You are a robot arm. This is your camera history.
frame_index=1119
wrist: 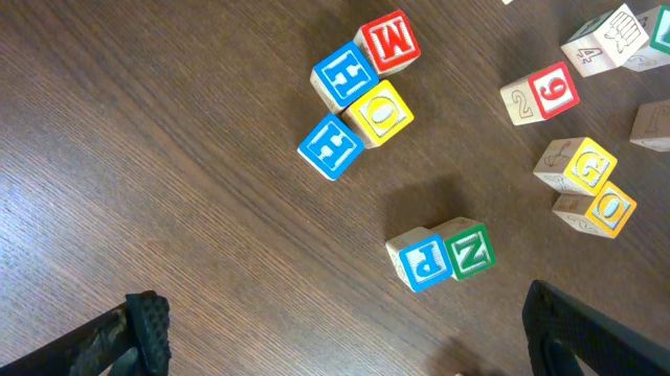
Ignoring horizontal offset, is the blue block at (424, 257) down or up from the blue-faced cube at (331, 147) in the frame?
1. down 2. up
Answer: 1. down
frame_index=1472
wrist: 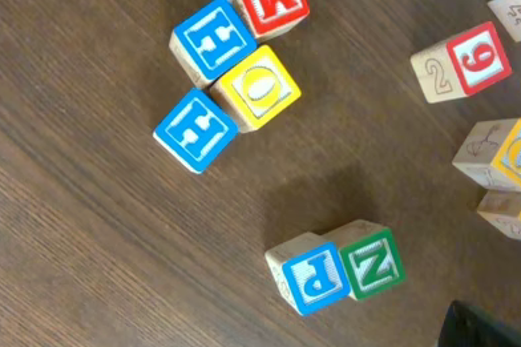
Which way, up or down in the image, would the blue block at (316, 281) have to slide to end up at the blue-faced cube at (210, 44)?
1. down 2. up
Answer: 2. up
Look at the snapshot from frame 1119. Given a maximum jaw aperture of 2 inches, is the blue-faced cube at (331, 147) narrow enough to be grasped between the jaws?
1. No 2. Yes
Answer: 2. Yes
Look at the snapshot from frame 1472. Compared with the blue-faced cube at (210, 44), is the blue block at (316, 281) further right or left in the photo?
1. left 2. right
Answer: 2. right
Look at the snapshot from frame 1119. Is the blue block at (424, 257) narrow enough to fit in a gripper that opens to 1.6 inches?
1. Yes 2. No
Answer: 1. Yes
